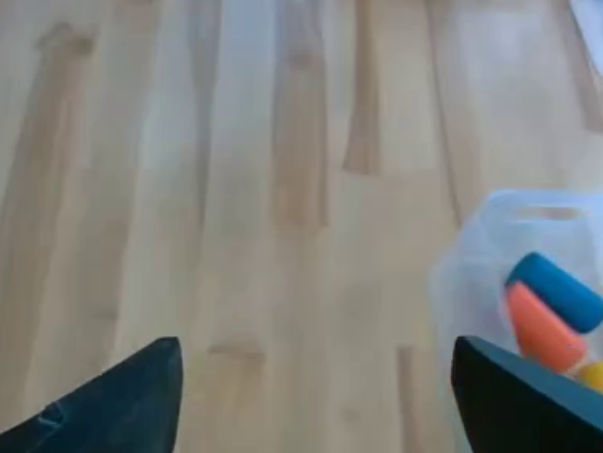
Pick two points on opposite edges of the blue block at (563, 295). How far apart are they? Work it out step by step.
Real span ≈ 6.6 cm
Edge pixels: (517, 265), (602, 321)
Apparent span = √((602 - 517)² + (321 - 265)²) = 102 px
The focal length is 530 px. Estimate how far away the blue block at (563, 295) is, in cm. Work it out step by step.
Distance = focal length × real span / apparent span = 530 × 6.6 / 102 = 34.3 cm
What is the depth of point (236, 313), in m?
0.330
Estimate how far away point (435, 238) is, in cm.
38.4
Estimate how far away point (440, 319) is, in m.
0.361
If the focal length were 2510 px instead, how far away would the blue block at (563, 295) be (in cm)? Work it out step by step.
Distance = focal length × real span / apparent span = 2510 × 6.6 / 102 = 162.4 cm
